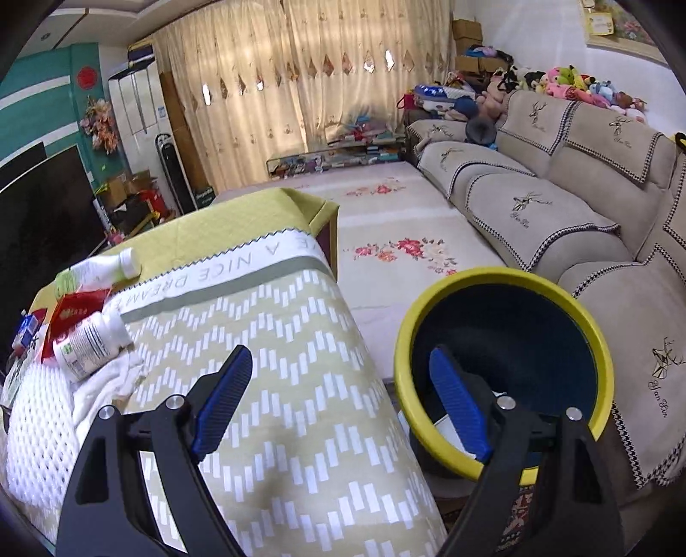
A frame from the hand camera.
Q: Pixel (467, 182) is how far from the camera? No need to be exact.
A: 118 cm
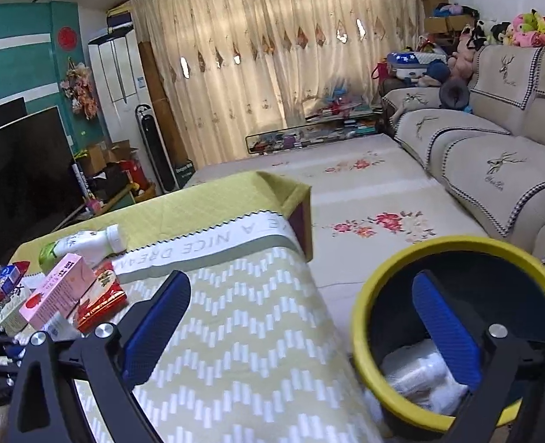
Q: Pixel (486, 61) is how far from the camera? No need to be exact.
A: 119 cm
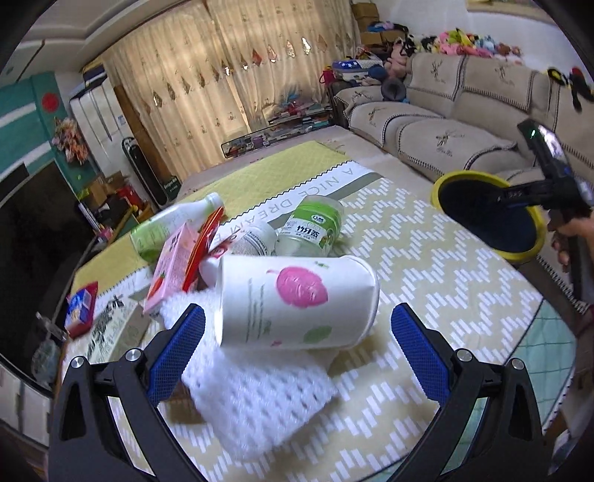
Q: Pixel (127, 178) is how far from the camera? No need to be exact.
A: 186 cm
